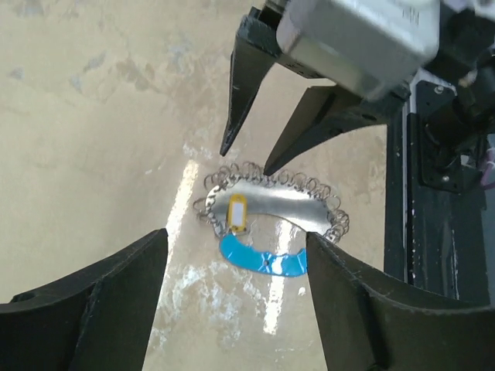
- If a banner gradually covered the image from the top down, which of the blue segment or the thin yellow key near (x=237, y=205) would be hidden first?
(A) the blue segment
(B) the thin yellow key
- B
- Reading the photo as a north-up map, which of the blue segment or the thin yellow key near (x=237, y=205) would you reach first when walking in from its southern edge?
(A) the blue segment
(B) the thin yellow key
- A
